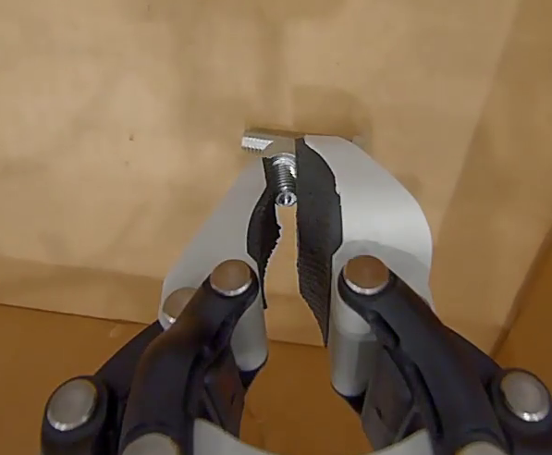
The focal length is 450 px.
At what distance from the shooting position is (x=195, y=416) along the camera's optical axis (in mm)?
74

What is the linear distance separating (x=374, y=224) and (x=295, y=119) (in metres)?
0.06

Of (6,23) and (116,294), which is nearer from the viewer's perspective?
(6,23)

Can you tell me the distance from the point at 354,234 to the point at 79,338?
132mm

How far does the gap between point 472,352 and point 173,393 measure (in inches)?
1.98

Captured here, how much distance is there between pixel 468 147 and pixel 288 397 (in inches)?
4.35

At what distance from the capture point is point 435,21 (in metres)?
0.12

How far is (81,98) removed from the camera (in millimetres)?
147

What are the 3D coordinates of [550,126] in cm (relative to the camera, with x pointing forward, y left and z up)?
(13.4, -9.0, 3.2)

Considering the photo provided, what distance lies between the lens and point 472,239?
0.16 meters

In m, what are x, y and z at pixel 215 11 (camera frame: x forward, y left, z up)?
(0.127, 0.019, 0.063)

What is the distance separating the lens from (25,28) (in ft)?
0.45

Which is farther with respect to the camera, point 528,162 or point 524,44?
point 528,162

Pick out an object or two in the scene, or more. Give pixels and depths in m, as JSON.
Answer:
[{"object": "small silver bolt", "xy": [263, 144], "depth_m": 0.142}]

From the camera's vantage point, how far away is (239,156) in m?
0.15

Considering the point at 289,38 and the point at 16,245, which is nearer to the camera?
the point at 289,38

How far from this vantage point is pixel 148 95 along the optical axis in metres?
0.14

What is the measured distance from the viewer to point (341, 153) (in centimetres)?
11.5
